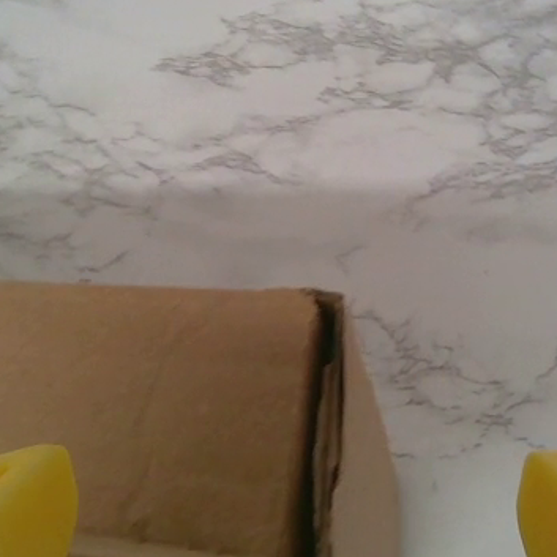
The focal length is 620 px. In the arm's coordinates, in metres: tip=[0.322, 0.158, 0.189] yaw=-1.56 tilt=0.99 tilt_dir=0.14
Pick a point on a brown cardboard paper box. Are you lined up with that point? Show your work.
Brown cardboard paper box: pixel (215, 415)
Where the gripper would land if lowered straight down: (310, 491)
Error right in the picture ≈ -0.017 m
Error up in the picture ≈ 0.013 m
Picture right, in the arm's axes = (cos(yaw), sin(yaw)) = (cos(-1.56), sin(-1.56)) = (0.011, -1.000)
Picture up, in the arm's axes = (-sin(yaw), cos(yaw)) = (1.000, 0.011)
Move = error right × picture right + error up × picture up = -0.017 × (0.011, -1.000) + 0.013 × (1.000, 0.011) = (0.013, 0.017) m
Target = tip + move = (0.322, 0.158) + (0.013, 0.017) = (0.335, 0.175) m
Length of the move = √(0.013² + 0.017²) = 0.021 m
Lined up (within 0.02 m)? 0.021 ≥ 0.02, so no
